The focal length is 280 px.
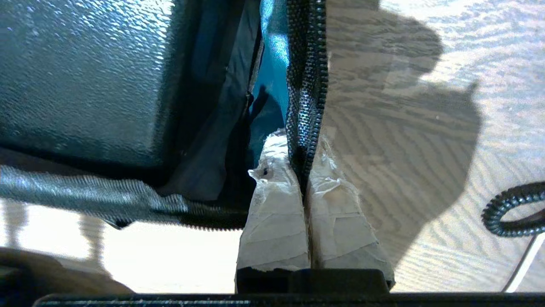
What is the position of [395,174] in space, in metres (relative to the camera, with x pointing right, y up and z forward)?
(0.140, -0.023, 0.311)

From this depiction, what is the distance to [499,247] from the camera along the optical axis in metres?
0.379

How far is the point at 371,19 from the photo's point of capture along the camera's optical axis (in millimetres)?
230

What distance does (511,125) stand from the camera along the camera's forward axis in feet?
0.923

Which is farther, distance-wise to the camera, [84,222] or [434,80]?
[84,222]

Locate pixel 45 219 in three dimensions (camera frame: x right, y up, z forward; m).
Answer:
(-0.284, -0.083, 0.340)

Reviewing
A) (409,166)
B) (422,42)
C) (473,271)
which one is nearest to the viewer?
(422,42)

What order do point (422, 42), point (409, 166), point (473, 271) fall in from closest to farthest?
point (422, 42)
point (409, 166)
point (473, 271)

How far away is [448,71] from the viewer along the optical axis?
0.252 m

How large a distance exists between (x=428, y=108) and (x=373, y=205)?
0.423ft

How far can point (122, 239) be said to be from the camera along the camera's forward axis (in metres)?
0.360

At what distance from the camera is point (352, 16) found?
0.228m

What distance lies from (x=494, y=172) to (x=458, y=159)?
0.177ft

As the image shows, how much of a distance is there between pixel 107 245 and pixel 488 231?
512 millimetres

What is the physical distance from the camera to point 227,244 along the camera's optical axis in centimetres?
36.4

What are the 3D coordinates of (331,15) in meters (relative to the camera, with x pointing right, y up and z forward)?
(0.049, 0.116, 0.229)

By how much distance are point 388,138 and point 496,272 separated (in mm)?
314

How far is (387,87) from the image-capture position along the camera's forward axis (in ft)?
0.852

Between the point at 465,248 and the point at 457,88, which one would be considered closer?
the point at 457,88

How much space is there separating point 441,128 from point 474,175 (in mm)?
85

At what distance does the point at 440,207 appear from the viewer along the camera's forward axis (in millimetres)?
339

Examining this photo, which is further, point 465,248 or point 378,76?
point 465,248

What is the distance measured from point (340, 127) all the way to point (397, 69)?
0.243 feet
